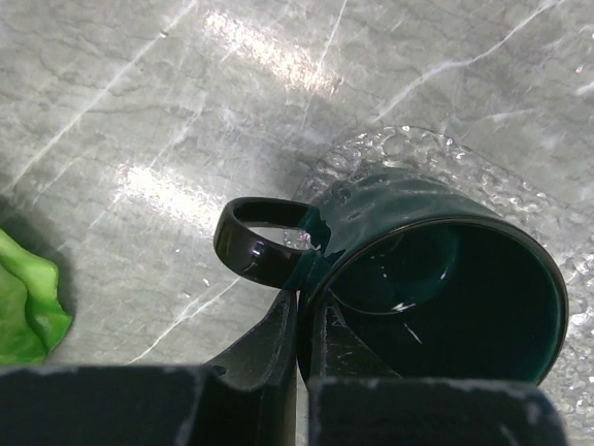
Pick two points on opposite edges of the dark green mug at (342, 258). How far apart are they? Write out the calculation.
Actual size ≈ 11.8 cm
Endpoints: (217, 231), (567, 308)
Size in the image = sqrt((567 - 217)^2 + (308 - 231)^2) = 358 px
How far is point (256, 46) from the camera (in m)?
0.182
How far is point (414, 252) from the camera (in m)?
0.200
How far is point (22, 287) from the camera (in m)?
0.197
